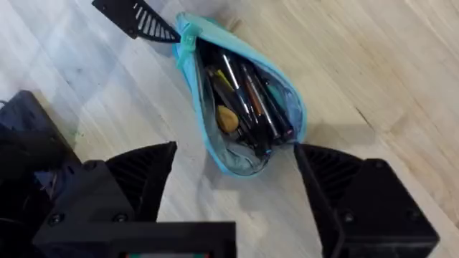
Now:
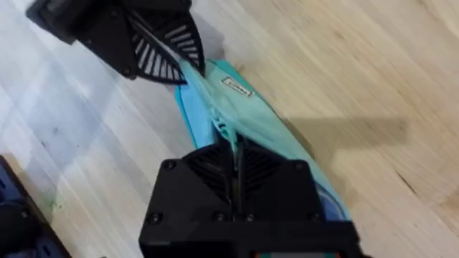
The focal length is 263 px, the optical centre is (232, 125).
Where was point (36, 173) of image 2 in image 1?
[61, 106]
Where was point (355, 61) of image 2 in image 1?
[329, 19]
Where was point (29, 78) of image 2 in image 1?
[55, 25]
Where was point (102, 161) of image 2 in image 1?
[119, 97]
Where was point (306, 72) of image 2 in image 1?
[290, 26]
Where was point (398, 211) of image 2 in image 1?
[354, 136]
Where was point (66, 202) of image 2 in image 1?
[87, 131]
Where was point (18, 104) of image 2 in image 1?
[44, 47]
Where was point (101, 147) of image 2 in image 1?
[118, 85]
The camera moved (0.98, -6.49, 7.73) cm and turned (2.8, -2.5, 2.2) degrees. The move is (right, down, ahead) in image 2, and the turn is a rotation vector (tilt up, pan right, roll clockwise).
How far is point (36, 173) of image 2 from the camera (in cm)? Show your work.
Match in image 1: (61, 106)
Lens distortion: small
Without the rotation = (61, 106) rotated by (-2.8, 2.5, -2.2) degrees = (77, 125)
Shift in y = 125 - 173 = -48 px
Pixels from centre = 125 - 125 = 0 px
Depth = (focal length * move down - pixels from centre * move ahead) / shift = (263 * (-6.49) - 0 * 7.73) / (-48) = (-1706.87 - 0) / (-48) = -1706.87 / (-48) = 35.6 cm
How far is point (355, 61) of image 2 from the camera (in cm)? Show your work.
Match in image 1: (329, 19)
Lens distortion: small
Without the rotation = (329, 19) rotated by (-2.8, 2.5, -2.2) degrees = (336, 28)
Shift in y = 28 - 61 = -33 px
Pixels from centre = 28 - 125 = -97 px
Depth = (focal length * move down - pixels from centre * move ahead) / shift = (263 * (-6.49) - (-97) * 7.73) / (-33) = (-1706.87 - (-749.81)) / (-33) = -957.06 / (-33) = 29.0 cm
